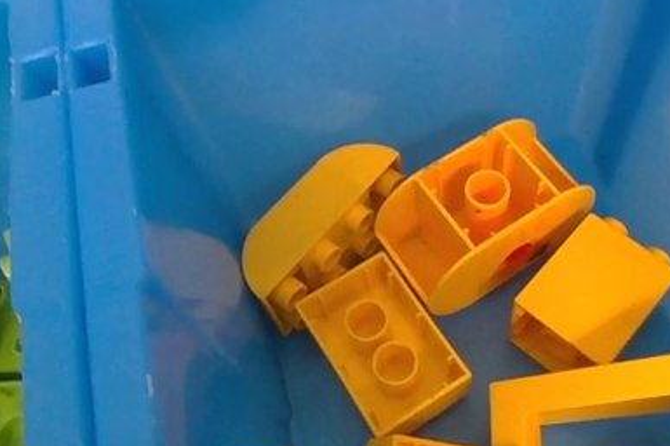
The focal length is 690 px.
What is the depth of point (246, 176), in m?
0.21
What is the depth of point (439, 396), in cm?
19.0
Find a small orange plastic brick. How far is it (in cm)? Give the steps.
Location: (467, 223)
Opposite edges: (402, 269), (555, 159)
Size in pixels = √((555 − 402)² + (269 − 159)²) = 188 px
Real size ≈ 5.8 cm
Depth = focal length × real size ÷ size in pixels = 690 × 5.8 ÷ 188 = 21.3 cm
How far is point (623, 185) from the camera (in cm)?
23.2
